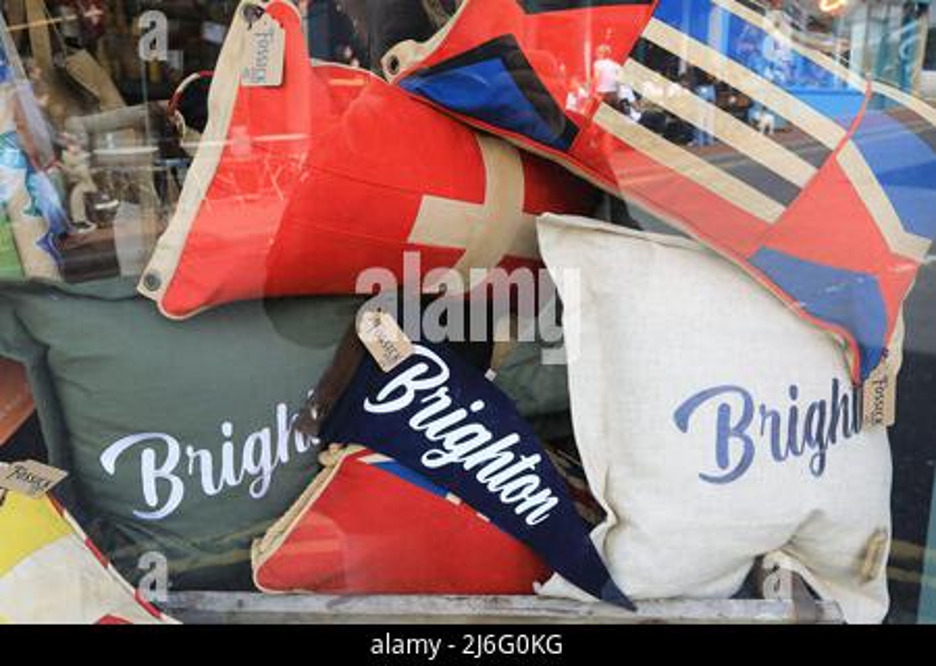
Query: Estimate how far from the lens the red cushion located at column 390, row 540 is. Use feet.
Result: Somewhere near 5.3 feet.
Query: Find the depth of the navy blue pennant flag located at column 471, row 454. Use feet.
Result: The camera is 5.2 feet from the navy blue pennant flag located at column 471, row 454.
Query: How far is the brown label tag located at column 265, row 55 from where the picture was taken? Use feet.
Result: It's roughly 4.9 feet from the lens.
Query: how far away is the point at column 525, row 527 from the camera in this shot
Use feet.
Result: That's 5.3 feet.
Query: Measure the straight-line distance from the white cushion located at column 672, row 413 to the navy blue pennant flag located at column 471, row 454. Use feet.
Result: Around 0.8 feet.
Query: Tell me the distance from the viewpoint to the point at column 577, row 221. Use feet.
Result: I'd estimate 5.2 feet.
